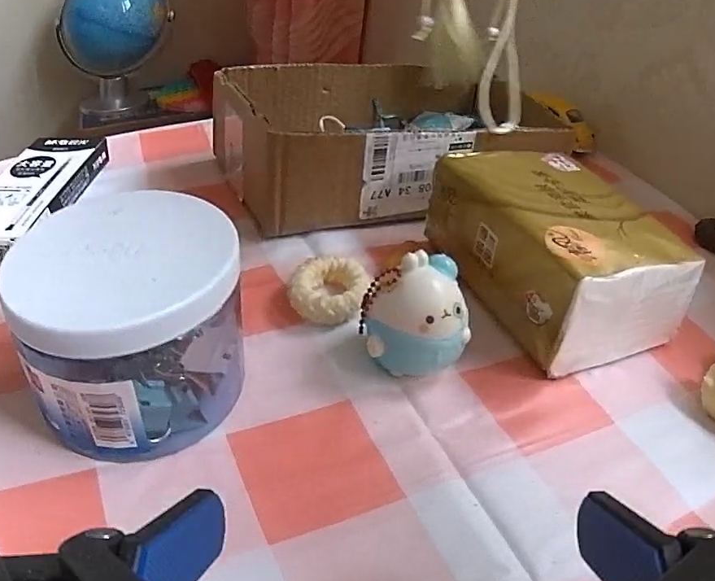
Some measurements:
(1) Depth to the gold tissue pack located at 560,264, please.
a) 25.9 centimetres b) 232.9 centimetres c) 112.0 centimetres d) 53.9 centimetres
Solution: a)
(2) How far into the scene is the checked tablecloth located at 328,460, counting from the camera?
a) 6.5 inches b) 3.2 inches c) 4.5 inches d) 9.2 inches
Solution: d)
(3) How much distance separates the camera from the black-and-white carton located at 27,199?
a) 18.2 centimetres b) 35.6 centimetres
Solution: b)
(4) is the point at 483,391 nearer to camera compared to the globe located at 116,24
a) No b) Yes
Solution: b)
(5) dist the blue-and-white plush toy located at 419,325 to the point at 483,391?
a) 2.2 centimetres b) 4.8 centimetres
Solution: b)
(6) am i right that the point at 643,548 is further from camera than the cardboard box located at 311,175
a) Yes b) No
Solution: b)
